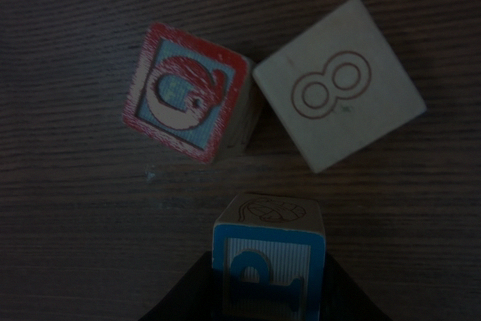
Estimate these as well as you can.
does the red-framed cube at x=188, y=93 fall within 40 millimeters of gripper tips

Nope

